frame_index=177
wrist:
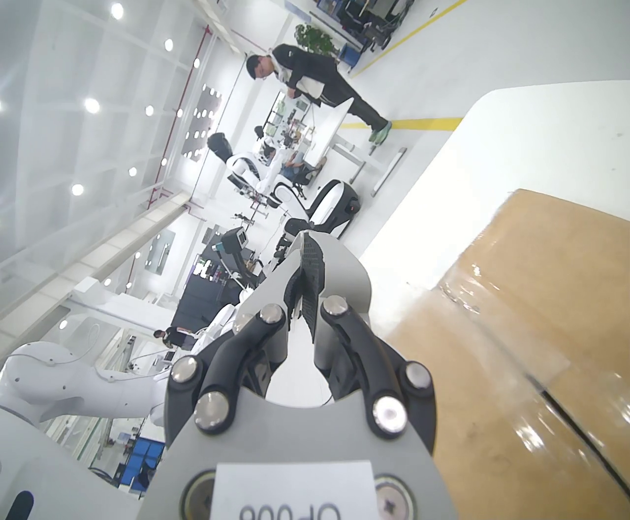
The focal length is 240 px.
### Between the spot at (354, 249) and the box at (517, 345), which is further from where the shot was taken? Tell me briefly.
The spot at (354, 249).

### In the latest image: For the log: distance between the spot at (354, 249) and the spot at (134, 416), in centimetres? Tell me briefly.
Straight line: 173.6 centimeters.

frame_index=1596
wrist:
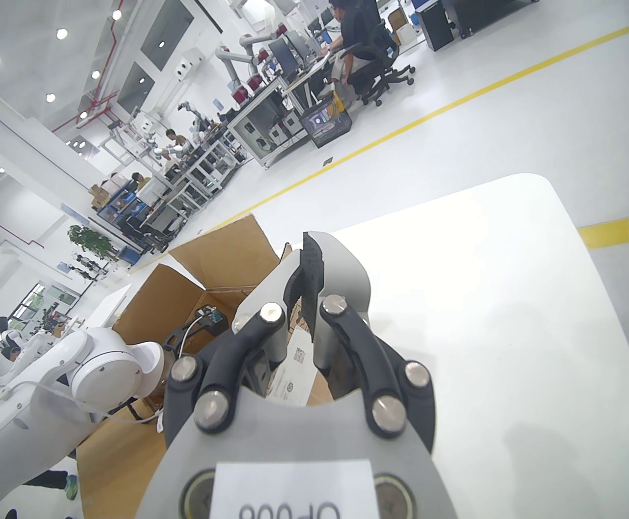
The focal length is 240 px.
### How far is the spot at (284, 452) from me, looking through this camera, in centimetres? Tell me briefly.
Maybe 4.9 centimeters.

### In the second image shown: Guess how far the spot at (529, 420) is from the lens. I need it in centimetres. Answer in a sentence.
The camera is 22.1 centimeters from the spot at (529, 420).

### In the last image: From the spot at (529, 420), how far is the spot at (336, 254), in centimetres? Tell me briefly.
Roughly 30.2 centimeters in a straight line.

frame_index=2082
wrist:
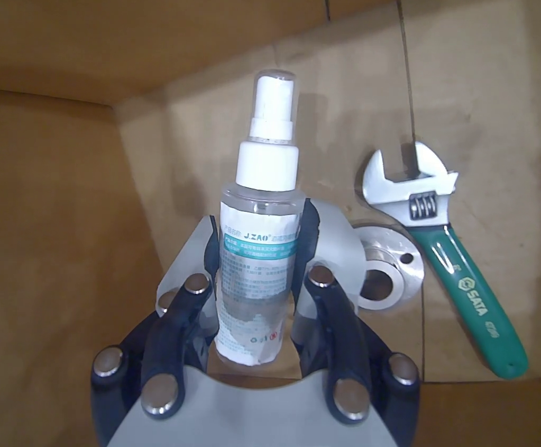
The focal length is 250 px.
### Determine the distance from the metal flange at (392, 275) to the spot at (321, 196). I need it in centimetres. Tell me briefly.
Around 5.5 centimeters, point to point.

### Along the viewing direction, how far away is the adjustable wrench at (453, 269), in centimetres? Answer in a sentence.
I'd say 12.9 centimeters.

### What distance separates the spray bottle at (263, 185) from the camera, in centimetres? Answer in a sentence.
That's 10.1 centimeters.

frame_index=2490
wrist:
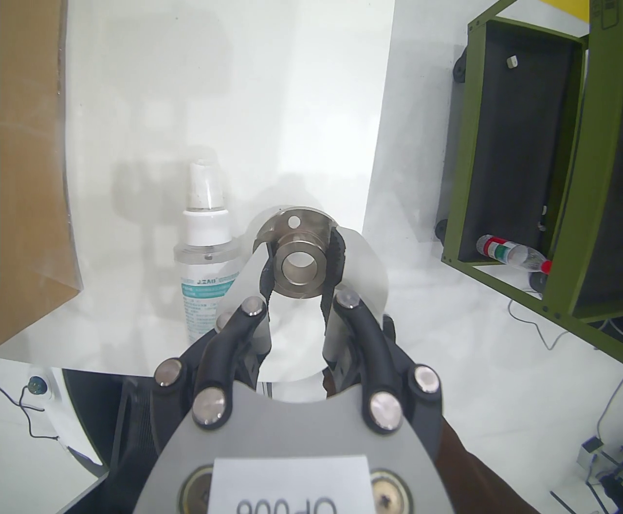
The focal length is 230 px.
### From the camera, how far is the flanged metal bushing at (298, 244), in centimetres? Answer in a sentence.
I'd estimate 11.7 centimeters.

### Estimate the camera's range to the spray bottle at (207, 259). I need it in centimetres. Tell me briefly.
Roughly 13.5 centimeters from the viewpoint.

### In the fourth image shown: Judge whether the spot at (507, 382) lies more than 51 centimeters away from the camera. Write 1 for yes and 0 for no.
1

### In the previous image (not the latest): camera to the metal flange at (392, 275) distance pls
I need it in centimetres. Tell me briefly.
About 13.2 centimeters.

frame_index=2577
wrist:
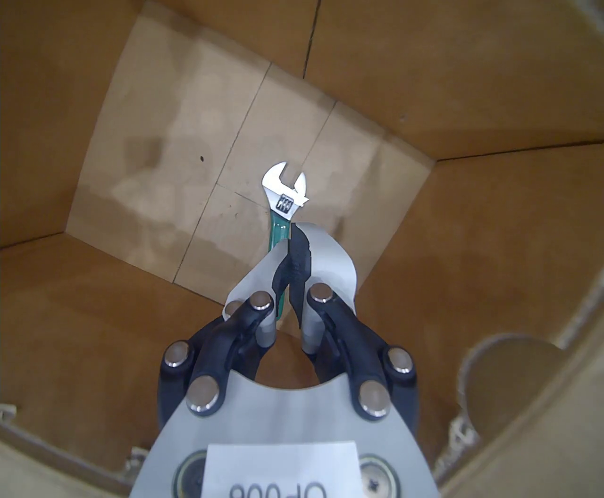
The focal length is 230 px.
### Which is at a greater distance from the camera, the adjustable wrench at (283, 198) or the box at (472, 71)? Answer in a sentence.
It would be the adjustable wrench.

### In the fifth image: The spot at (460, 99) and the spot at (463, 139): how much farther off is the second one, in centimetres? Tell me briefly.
Just about 3.3 centimeters.

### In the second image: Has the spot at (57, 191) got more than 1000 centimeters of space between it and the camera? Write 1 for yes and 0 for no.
0

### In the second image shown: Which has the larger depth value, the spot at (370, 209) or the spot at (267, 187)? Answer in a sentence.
The spot at (267, 187) is more distant.

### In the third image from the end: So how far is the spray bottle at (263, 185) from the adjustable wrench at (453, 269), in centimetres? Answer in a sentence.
My estimate is 10.8 centimeters.

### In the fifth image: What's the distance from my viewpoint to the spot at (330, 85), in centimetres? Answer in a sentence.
The spot at (330, 85) sits about 16.5 centimeters away.

